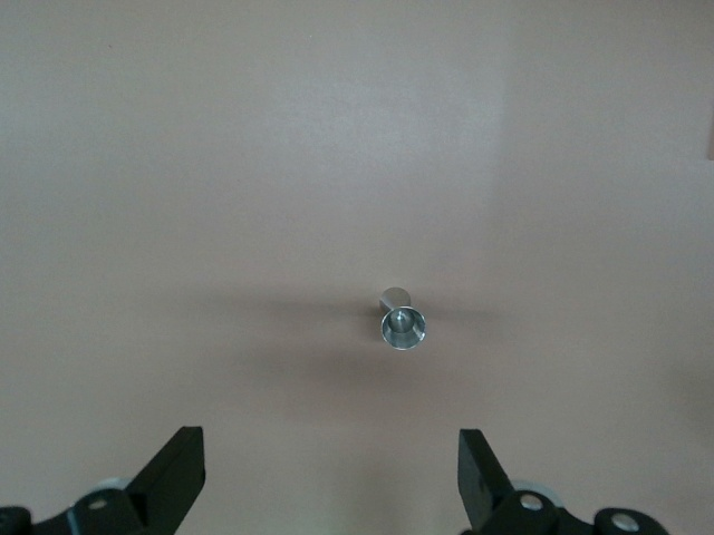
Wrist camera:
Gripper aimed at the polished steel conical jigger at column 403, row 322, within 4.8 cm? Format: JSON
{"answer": false}

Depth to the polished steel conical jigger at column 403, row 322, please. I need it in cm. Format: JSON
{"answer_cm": 49.4}

